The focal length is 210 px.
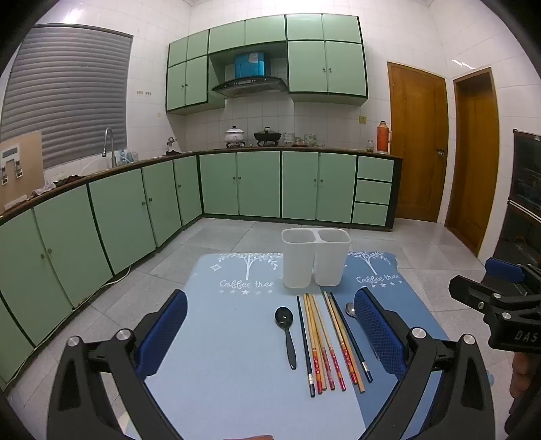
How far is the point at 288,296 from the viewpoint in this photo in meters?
0.449

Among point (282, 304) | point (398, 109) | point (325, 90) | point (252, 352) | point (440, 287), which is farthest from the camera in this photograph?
point (398, 109)

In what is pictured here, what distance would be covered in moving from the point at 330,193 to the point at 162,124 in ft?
7.118

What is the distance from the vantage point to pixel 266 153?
1.945 metres

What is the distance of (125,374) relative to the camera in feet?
0.141

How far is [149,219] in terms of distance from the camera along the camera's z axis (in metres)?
1.491

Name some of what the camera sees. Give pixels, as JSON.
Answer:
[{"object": "metal spoon", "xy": [350, 309]}]

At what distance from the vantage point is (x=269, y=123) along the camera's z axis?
230.2cm

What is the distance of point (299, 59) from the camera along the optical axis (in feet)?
5.026

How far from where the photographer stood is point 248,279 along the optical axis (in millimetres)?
504

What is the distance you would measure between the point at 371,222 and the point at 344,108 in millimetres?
1356

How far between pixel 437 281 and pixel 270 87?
2.470 meters

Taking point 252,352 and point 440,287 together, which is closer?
point 252,352

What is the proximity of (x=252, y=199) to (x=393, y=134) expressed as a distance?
73.33 inches

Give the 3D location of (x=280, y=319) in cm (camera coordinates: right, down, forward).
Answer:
(1.8, 16.9, 37.2)

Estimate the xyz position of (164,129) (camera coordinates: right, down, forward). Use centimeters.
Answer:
(-134.2, -126.4, 214.0)

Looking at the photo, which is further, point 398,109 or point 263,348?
point 398,109

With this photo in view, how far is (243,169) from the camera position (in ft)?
6.783
